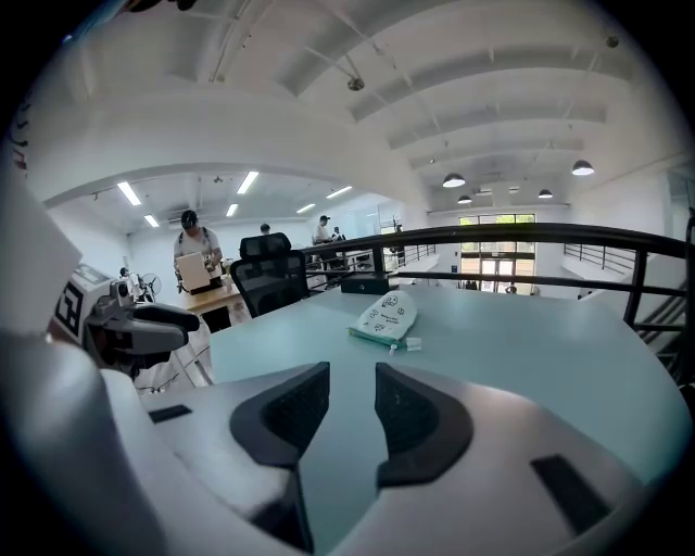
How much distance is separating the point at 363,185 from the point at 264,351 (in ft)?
11.63

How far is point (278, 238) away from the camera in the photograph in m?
1.11

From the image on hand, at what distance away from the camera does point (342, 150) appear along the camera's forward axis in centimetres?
267.2

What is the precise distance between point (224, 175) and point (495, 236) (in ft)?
14.51

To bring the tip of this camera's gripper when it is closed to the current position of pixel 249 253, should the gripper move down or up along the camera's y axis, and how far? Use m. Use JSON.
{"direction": "up", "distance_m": 0.234}

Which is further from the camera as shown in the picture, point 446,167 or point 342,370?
point 446,167

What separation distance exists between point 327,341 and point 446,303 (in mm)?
405

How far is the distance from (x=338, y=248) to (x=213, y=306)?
1.08 metres

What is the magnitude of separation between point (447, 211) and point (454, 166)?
1.75m

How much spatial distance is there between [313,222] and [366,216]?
6.377 ft

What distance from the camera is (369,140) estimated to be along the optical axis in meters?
3.19

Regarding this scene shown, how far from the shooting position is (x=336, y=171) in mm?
2612

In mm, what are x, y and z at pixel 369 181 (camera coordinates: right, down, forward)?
(453, -2176, 3286)

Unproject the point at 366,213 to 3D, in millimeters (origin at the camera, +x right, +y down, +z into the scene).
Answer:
(599, -2330, 5439)

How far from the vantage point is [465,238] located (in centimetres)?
64.0

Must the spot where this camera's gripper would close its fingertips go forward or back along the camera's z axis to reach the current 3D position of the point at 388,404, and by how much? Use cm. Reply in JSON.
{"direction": "back", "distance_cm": 2.6}

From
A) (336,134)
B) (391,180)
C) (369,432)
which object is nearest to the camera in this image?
(369,432)

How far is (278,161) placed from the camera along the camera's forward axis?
1.87 m

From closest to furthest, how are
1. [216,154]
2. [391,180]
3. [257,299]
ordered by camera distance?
[257,299]
[216,154]
[391,180]

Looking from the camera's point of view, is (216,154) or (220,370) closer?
(220,370)

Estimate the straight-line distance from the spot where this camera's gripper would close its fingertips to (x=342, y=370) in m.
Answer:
0.23

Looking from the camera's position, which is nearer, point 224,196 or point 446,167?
point 224,196

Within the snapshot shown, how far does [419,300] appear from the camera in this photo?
1.871ft

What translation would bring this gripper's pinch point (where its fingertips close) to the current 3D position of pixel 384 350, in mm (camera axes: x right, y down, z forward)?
(86, 101, 235)

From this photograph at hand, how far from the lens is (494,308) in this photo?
39.9 cm

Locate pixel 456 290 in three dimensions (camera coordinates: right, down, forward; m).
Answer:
(0.435, 0.041, 0.595)

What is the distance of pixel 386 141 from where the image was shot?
11.808 ft
